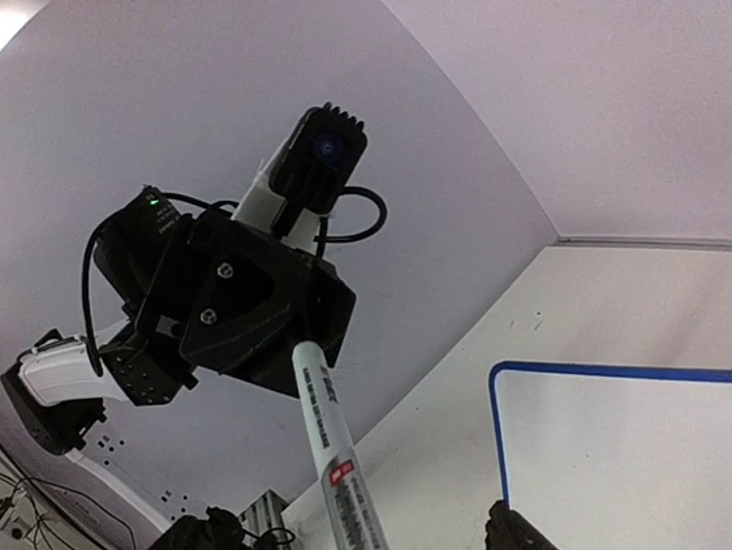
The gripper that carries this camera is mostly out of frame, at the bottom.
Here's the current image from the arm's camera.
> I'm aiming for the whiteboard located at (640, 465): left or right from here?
right
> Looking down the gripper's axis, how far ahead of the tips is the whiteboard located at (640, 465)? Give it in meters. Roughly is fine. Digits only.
0.09
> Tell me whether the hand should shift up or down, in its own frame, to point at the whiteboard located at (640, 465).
down
